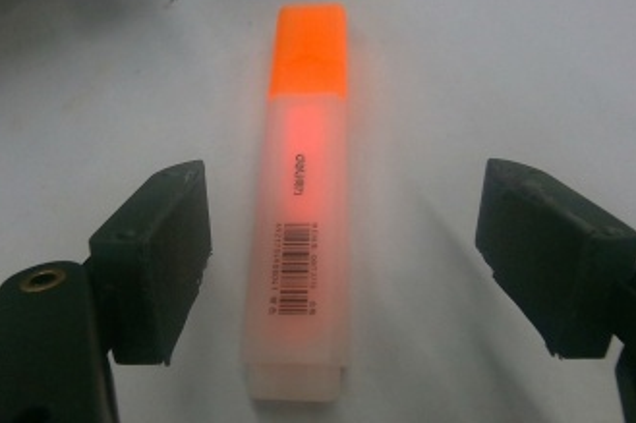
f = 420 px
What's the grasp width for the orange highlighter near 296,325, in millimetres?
approximately 23 millimetres

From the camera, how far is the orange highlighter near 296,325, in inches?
approximately 3.7 inches

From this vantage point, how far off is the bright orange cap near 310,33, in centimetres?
approximately 13.6 centimetres

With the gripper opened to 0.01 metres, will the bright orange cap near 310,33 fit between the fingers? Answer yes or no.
no

